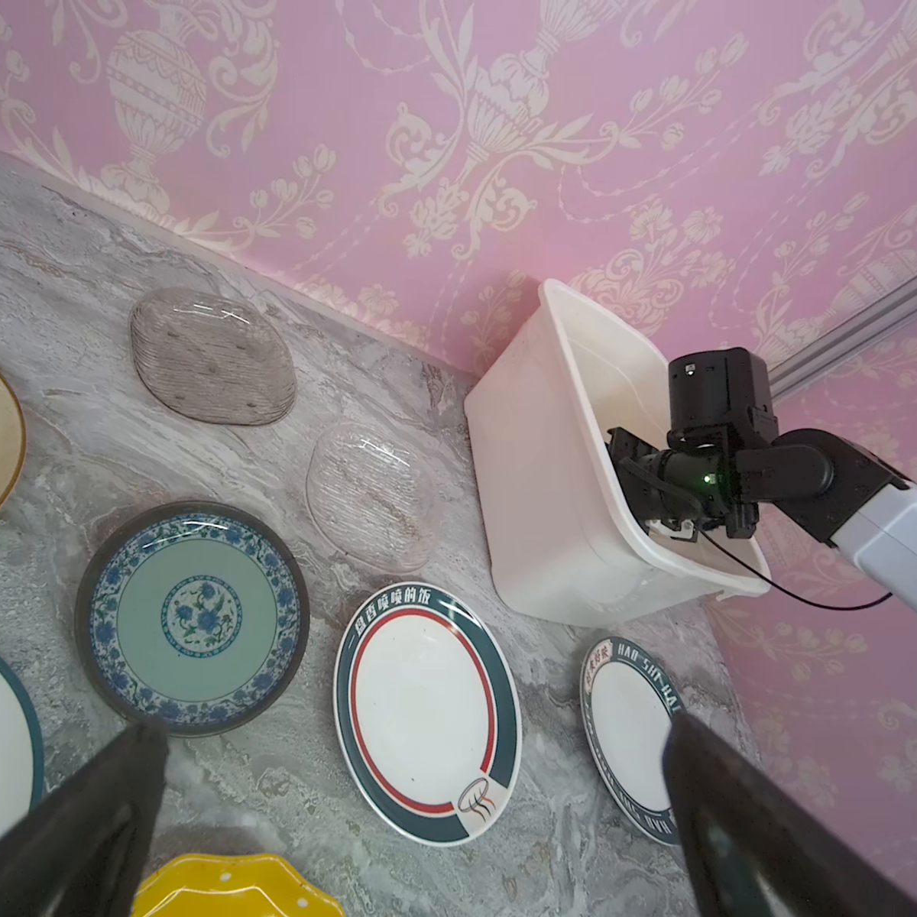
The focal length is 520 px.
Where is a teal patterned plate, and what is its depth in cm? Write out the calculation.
Pixel: (193, 594)
Edge pixels: (84, 575), (301, 657)
Apparent size = √((301 − 84)² + (657 − 575)²) = 232 px
Actual size ≈ 15.0 cm
Distance from the camera = focal length × actual size / apparent size = 520 × 15.0 / 232 = 33.6 cm
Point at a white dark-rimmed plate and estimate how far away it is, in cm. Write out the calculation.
Pixel: (631, 704)
Edge pixels: (628, 816), (633, 643)
Apparent size = √((633 − 628)² + (816 − 643)²) = 173 px
Actual size ≈ 16.9 cm
Distance from the camera = focal length × actual size / apparent size = 520 × 16.9 / 173 = 50.8 cm
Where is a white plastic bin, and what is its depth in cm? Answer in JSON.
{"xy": [575, 380], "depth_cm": 49.2}
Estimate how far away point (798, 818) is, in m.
0.07
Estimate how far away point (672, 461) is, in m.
0.44
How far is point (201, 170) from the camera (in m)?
0.52
